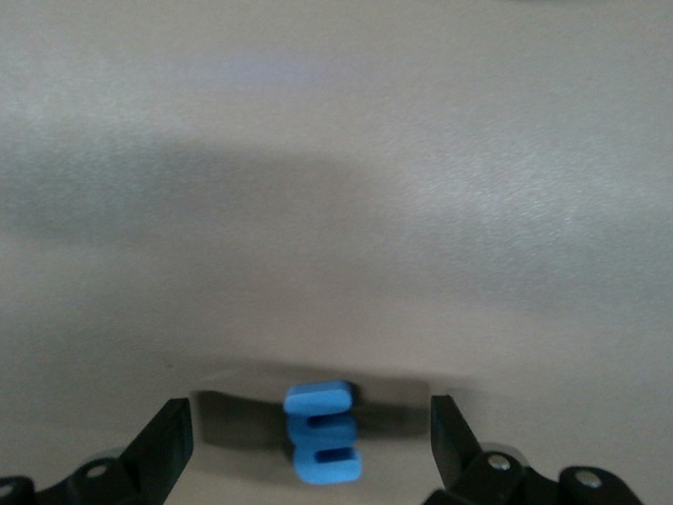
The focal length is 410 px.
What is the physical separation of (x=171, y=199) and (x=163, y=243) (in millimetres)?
16

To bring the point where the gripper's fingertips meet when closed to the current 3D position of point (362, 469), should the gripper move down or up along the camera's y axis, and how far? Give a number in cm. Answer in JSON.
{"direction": "down", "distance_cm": 2.3}

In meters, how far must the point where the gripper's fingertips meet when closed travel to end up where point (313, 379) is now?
0.019

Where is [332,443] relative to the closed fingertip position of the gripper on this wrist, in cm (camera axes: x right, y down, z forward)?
(0.9, 0.8, -1.8)

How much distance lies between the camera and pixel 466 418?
153mm

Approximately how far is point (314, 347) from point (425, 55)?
0.108 m

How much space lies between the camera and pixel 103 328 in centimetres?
14.7

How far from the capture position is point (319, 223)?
0.142 metres

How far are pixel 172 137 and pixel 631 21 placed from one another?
0.515 ft

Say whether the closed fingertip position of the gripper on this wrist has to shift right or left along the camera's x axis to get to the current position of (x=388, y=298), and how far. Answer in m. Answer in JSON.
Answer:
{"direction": "right", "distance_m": 0.029}

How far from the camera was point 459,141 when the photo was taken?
0.454 feet

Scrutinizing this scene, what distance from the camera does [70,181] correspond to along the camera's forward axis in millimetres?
140

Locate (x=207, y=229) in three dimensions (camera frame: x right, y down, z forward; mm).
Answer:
(-46, -9, 142)

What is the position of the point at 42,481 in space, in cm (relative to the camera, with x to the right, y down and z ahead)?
(-11.4, 8.8, 15.6)

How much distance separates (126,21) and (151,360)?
0.117 metres

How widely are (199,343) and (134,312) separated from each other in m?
0.026

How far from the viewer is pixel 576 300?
14.7 centimetres

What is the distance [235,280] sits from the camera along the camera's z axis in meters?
0.145

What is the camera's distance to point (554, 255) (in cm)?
14.4

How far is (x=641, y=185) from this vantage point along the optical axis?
0.462 ft

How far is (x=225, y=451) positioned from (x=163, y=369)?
0.130ft

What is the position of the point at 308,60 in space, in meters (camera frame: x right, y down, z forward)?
(-0.010, -0.064, 0.134)
